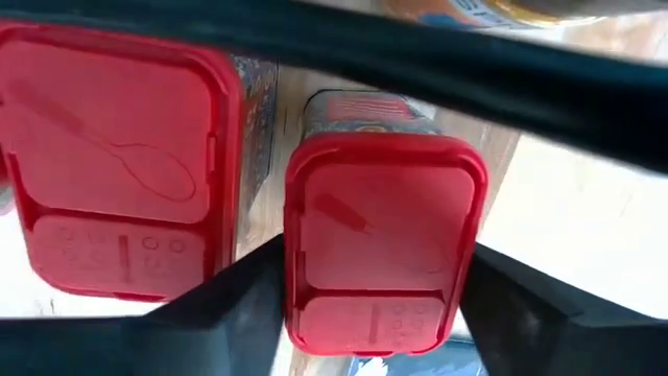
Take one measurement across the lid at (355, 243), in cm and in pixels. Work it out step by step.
Real size ≈ 4.5 cm
Opposite edges: (286, 242), (473, 246)
Size in pixels = √((473 - 286)² + (246 - 242)²) = 187 px
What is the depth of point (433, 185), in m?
0.075
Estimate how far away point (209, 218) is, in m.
0.078
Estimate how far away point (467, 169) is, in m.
0.074
